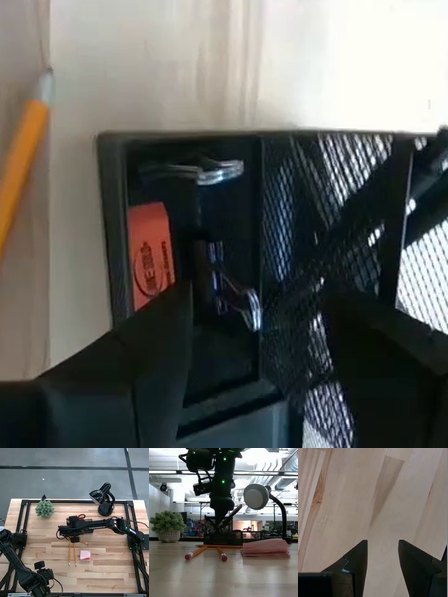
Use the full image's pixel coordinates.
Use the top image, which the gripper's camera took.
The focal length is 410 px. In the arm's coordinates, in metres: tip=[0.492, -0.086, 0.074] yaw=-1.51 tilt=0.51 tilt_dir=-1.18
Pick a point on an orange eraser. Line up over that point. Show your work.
Orange eraser: at (146, 254)
Where the gripper would land: (173, 240)
Gap right in the picture ≈ -0.012 m
Gap up in the picture ≈ -0.004 m
Picture right, in the arm's axes = (cos(yaw), sin(yaw)) = (cos(-1.51), sin(-1.51)) = (0.061, -0.998)
Picture up, in the arm's axes = (-sin(yaw), cos(yaw)) = (0.998, 0.061)
Move = gap right * picture right + gap up * picture up = -0.012 * (0.061, -0.998) + (-0.004) * (0.998, 0.061) = (-0.005, 0.012) m
New position = tip + move = (0.492, -0.086) + (-0.005, 0.012) = (0.487, -0.074) m
Length of the move = sqrt((-0.005)^2 + 0.012^2) = 0.013 m
Lined up before the move (within 0.02 m)? 0.013 < 0.02, so yes
